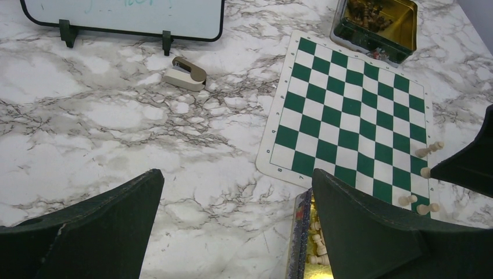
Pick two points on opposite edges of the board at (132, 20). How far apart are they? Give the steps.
Physical size: about 29.1 cm
Opposite edges: (31, 20), (222, 20)
Apparent size = 222 - 31 = 191 px
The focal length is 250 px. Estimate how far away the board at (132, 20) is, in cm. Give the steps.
Depth = focal length * physical size / apparent size = 250 * 29.1 / 191 = 38.1 cm
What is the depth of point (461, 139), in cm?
51.7
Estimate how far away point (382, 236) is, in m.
0.072
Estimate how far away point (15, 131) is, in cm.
33.8
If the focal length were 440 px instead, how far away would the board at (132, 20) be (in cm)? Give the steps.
Depth = focal length * physical size / apparent size = 440 * 29.1 / 191 = 67.0 cm
